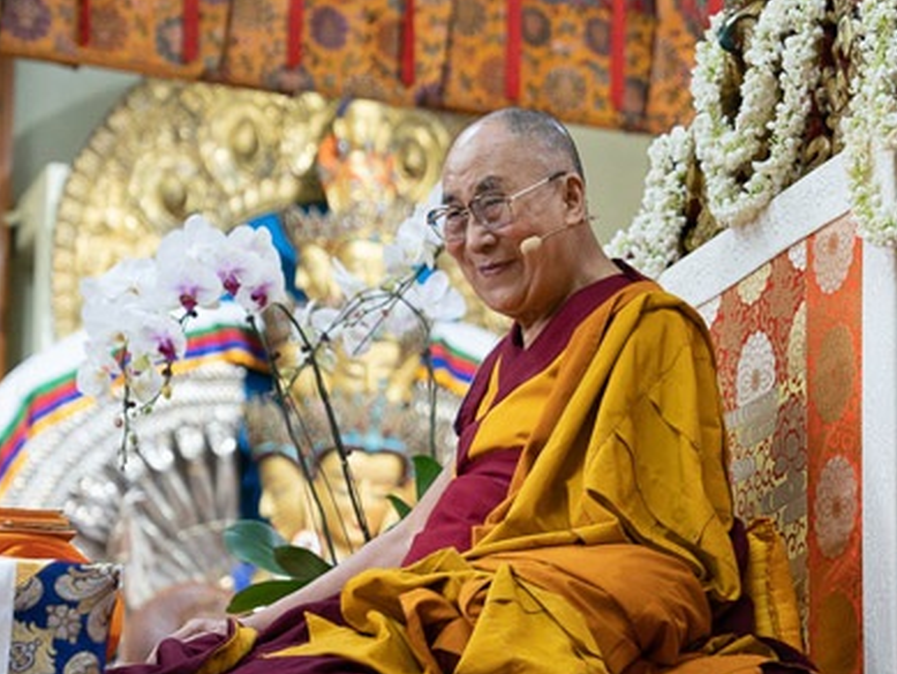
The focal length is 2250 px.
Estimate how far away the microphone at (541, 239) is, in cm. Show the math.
Edge pixels: (519, 247), (584, 221)
Real size parallel to the image plane: about 9.7 cm
Apparent size = sqrt((584 - 519)^2 + (247 - 221)^2) = 70 px
Distance = focal length * real size / apparent size = 2250 * 9.7 / 70 = 311.8 cm
